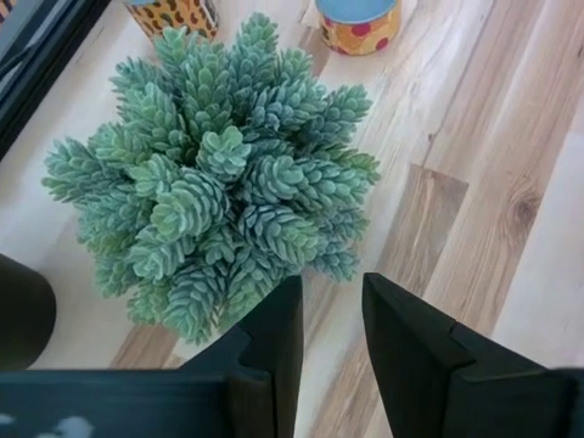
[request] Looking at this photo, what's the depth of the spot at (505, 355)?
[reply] 0.061 m.
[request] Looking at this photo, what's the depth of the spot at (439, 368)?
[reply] 0.060 m.
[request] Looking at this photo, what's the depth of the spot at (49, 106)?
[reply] 0.349 m.
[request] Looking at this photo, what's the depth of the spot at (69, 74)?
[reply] 0.357 m.
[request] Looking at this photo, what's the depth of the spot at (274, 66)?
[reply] 0.179 m.
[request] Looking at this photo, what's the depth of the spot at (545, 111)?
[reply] 0.265 m.
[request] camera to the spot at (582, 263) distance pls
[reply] 0.232 m.
